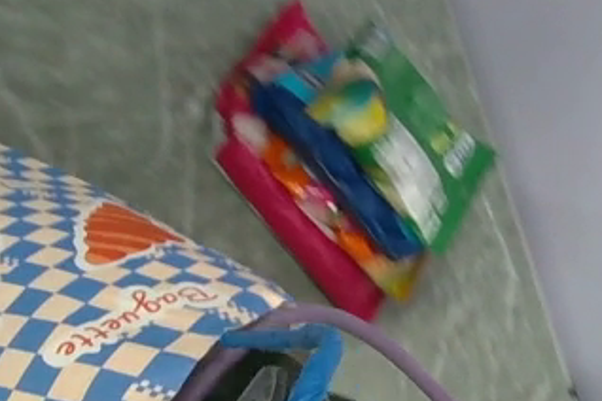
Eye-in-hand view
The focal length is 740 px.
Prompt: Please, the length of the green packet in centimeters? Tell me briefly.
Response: The overall length of the green packet works out to 16.5 centimeters.

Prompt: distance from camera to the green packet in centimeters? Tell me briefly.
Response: The camera is separated from the green packet by 56.9 centimeters.

